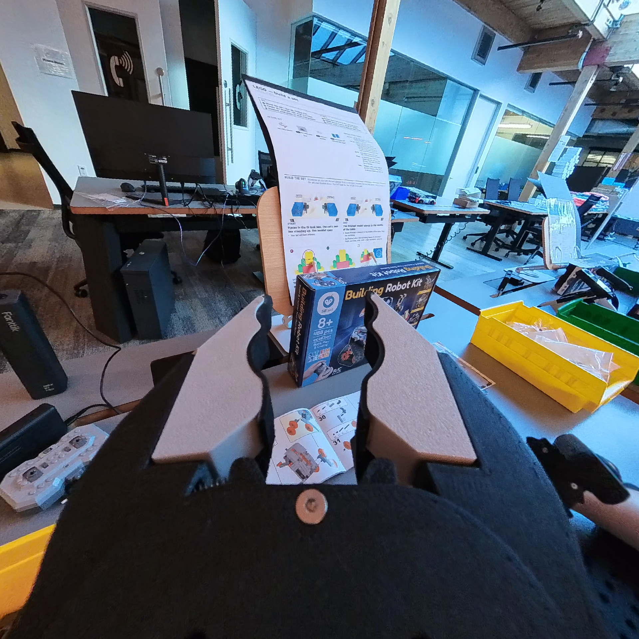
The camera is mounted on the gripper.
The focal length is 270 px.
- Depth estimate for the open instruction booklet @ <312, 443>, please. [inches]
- 17 inches
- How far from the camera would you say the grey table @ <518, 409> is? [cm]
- 57 centimeters
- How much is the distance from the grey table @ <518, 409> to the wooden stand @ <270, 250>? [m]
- 0.61 meters
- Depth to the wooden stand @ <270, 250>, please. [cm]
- 49 centimeters
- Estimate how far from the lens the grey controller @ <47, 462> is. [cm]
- 34 centimeters
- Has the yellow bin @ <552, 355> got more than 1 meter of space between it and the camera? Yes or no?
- No
